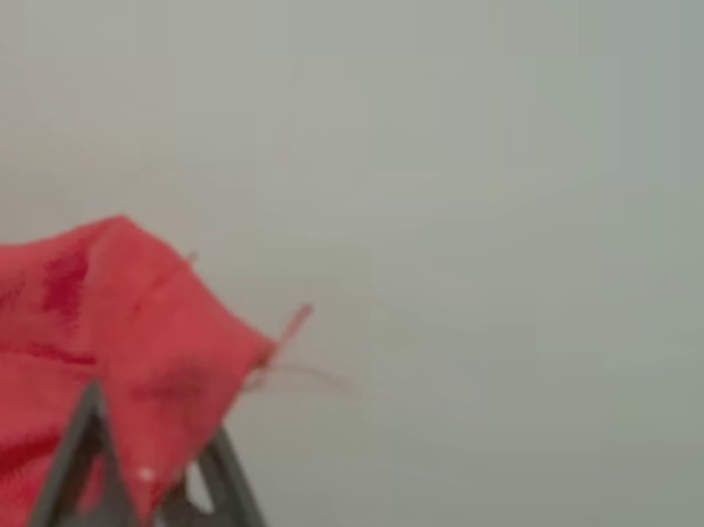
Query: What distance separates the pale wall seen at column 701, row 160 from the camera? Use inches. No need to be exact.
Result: 10 inches
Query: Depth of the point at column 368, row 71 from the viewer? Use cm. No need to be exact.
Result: 26 centimeters
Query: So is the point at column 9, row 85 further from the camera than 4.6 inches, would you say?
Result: yes
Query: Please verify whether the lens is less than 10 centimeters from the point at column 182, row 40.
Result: no
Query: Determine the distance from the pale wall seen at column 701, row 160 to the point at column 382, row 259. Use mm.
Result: 87 millimeters
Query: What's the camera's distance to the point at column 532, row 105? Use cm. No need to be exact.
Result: 26 centimeters
